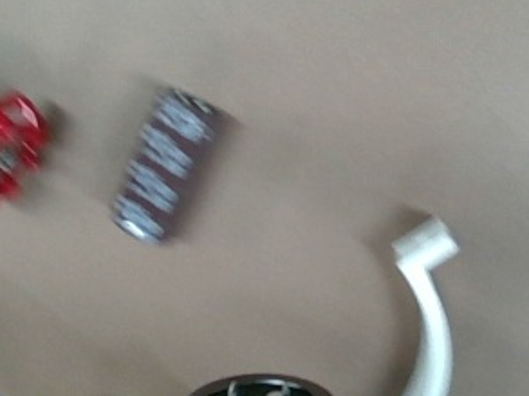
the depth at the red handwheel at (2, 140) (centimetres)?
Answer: 27.4 centimetres.
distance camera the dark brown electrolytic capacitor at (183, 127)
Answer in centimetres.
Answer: 28.3 centimetres.
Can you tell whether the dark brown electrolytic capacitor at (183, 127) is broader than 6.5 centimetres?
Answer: No.
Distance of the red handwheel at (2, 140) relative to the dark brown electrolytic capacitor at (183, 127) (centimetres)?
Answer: 7.0 centimetres.
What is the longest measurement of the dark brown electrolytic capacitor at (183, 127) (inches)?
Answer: 2.5 inches.
